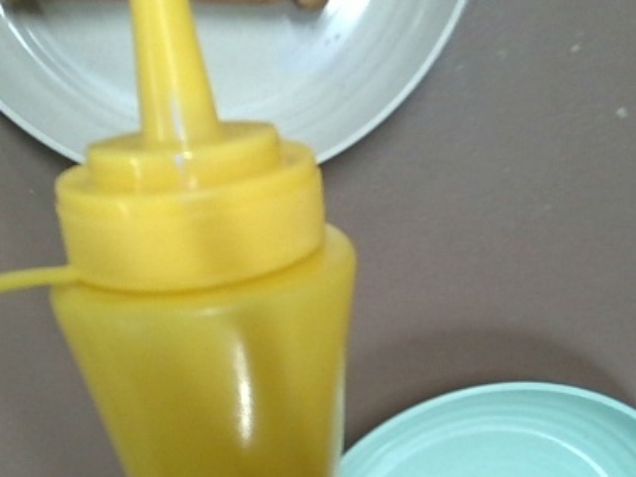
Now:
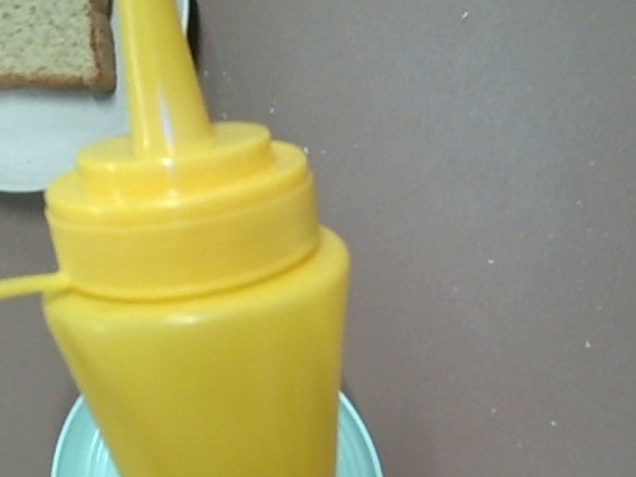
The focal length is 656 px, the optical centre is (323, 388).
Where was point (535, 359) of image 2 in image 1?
out of view
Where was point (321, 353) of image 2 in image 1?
moved
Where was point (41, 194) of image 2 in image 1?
hidden
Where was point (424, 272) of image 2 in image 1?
out of view
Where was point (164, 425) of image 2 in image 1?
moved
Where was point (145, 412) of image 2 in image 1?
moved
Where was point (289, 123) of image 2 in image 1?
[596, 75]
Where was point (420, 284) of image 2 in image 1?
out of view
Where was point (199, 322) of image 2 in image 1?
moved
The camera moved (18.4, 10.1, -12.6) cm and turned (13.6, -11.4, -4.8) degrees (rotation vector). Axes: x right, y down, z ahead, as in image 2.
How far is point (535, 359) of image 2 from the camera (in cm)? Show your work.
Match in image 1: out of view, so can't triangulate
Estimated depth ≈ 35.8 cm
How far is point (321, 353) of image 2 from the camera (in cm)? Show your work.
Match in image 1: it moved, so can't triangulate
Estimated depth ≈ 9.8 cm
